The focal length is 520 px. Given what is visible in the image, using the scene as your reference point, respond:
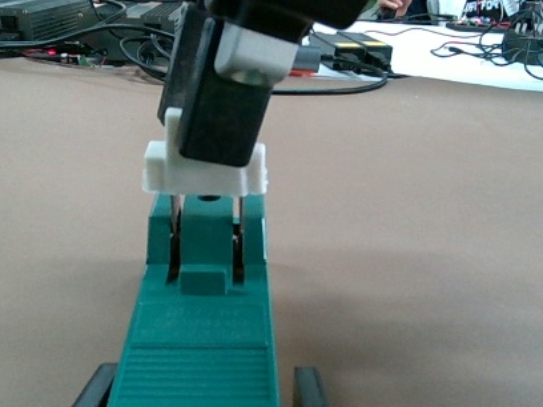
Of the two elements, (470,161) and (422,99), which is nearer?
(470,161)

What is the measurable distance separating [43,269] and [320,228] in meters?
0.138

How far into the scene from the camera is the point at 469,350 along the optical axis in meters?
0.193

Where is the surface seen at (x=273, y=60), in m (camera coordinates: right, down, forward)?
(0.000, -0.038, 0.140)

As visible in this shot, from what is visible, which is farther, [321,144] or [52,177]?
[321,144]

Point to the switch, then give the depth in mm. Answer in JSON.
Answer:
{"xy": [201, 351], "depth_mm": 139}

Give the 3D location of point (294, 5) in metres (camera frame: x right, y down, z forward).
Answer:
(0.006, -0.048, 0.128)

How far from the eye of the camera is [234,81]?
0.146m

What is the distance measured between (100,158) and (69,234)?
104 mm

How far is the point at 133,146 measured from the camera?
0.368m

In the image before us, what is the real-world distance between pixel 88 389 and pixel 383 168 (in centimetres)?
26.8

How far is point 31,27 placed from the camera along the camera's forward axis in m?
0.629

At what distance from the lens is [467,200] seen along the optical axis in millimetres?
319

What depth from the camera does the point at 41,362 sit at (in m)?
0.173

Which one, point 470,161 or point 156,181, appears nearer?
point 156,181

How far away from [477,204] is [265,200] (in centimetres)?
12.7

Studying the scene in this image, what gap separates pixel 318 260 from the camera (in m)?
0.245

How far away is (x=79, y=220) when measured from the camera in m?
0.266
